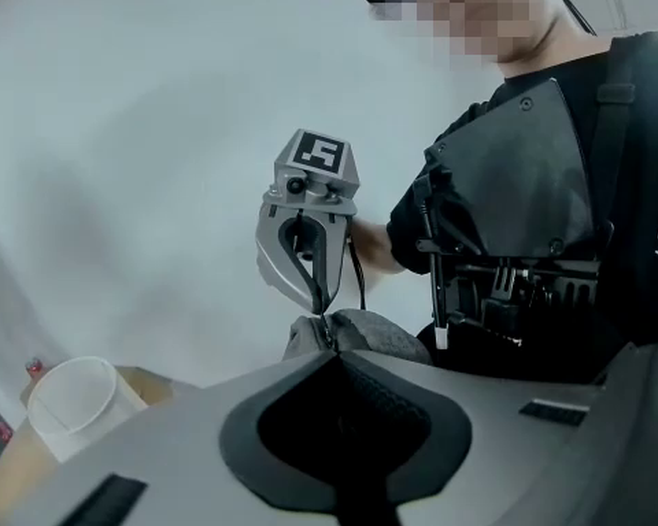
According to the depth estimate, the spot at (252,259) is 0.415 meters from the camera.
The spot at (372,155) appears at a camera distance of 0.419 meters.
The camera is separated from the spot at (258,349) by 0.464 meters.
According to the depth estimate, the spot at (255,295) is 0.434 meters from the camera.
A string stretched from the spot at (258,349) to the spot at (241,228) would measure 0.284 meters.
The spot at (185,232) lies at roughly 0.363 meters from the camera.
